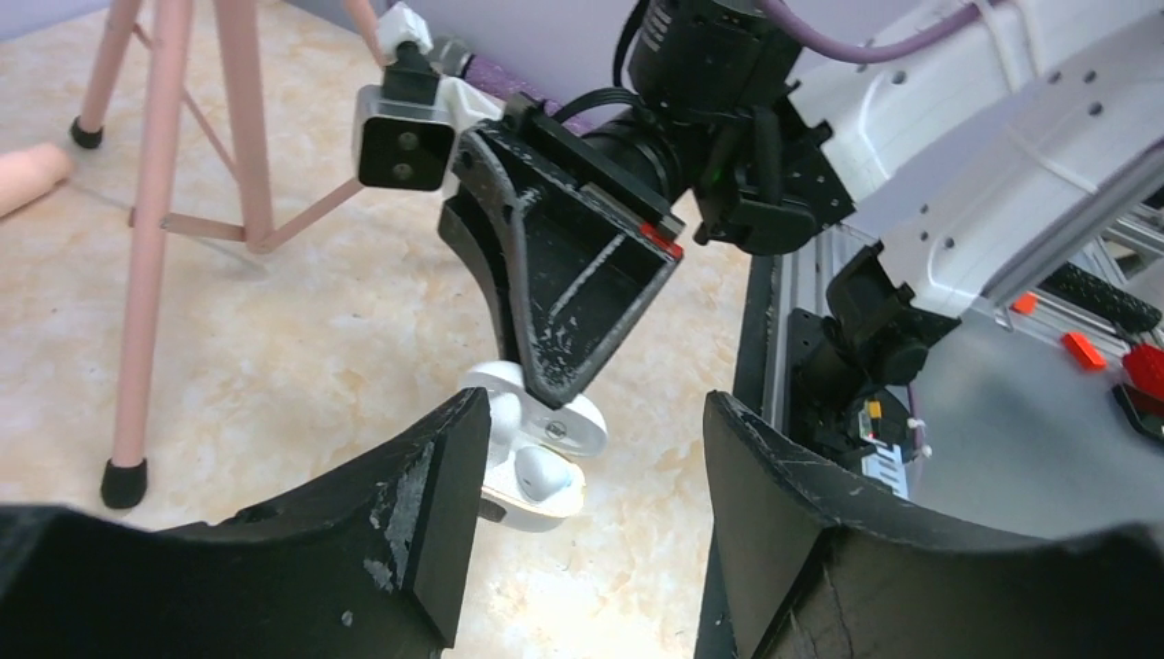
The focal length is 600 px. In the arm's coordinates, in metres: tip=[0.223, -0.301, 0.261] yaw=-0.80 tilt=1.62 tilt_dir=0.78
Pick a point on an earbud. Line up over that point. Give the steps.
Earbud: at (540, 466)
Going straight down, the gripper lands at: (545, 502)
Offset right in the image ≈ -0.004 m
Offset up in the image ≈ 0.008 m
Image right, in the arm's axes = (cos(yaw), sin(yaw)) = (cos(-0.80), sin(-0.80)) = (0.697, -0.717)
Image up, in the arm's axes = (-sin(yaw), cos(yaw)) = (0.717, 0.697)
Move = offset right × image right + offset up × image up = -0.004 × (0.697, -0.717) + 0.008 × (0.717, 0.697) = (0.003, 0.008) m
New position = tip + move = (0.223, -0.301) + (0.003, 0.008) = (0.226, -0.293) m
Distance to move = √(0.003² + 0.008²) = 0.009 m
Lined up already (within 0.02 m)? 0.009 < 0.02, so yes
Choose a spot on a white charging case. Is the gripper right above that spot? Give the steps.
White charging case: at (567, 431)
Going straight down, the gripper lands at: (545, 502)
Offset right in the image ≈ 0.005 m
Offset up in the image ≈ 0.021 m
Image right, in the arm's axes = (cos(yaw), sin(yaw)) = (cos(-0.80), sin(-0.80)) = (0.697, -0.717)
Image up, in the arm's axes = (-sin(yaw), cos(yaw)) = (0.717, 0.697)
Move = offset right × image right + offset up × image up = 0.005 × (0.697, -0.717) + 0.021 × (0.717, 0.697) = (0.019, 0.011) m
New position = tip + move = (0.223, -0.301) + (0.019, 0.011) = (0.242, -0.290) m
Distance to move = √(0.019² + 0.011²) = 0.022 m
Lined up (within 0.02 m)? 0.022 ≥ 0.02, so no
